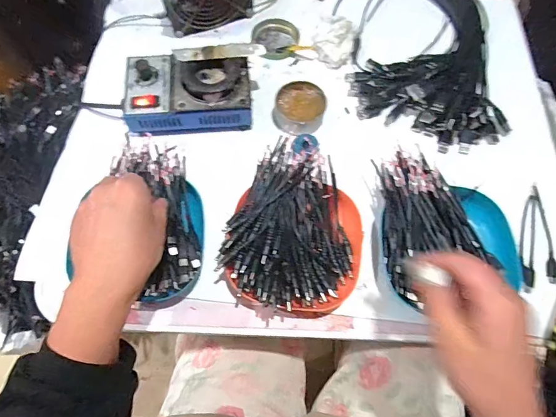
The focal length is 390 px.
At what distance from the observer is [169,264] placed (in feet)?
1.236

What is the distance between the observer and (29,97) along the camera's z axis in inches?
29.13

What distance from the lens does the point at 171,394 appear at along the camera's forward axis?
488 millimetres

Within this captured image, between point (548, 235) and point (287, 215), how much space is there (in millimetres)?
298

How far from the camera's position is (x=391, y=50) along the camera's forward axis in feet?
1.735

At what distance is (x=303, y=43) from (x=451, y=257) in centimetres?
36.7

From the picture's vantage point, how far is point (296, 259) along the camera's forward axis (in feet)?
1.257

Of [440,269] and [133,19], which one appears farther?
[133,19]

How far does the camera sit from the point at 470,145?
1.578 ft

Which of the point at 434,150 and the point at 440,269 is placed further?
the point at 434,150

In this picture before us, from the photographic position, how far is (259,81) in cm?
51.8

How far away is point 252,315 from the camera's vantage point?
0.398m

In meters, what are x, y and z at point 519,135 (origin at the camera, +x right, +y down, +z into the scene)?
(0.301, -0.090, 0.485)

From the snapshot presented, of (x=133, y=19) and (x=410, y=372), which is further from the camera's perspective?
(x=133, y=19)

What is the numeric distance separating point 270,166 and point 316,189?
0.056 meters

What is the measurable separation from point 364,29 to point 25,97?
0.627 meters

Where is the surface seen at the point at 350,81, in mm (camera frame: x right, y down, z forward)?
(95, -166, 515)

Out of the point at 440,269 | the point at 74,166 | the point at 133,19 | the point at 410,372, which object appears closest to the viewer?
the point at 440,269

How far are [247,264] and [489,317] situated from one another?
0.679 ft

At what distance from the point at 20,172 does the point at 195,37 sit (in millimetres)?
436

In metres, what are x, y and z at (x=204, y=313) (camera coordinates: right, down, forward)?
(-0.077, 0.110, 0.400)

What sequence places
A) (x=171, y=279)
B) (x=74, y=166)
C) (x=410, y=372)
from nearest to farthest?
(x=171, y=279)
(x=410, y=372)
(x=74, y=166)

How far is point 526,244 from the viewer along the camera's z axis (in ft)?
1.412
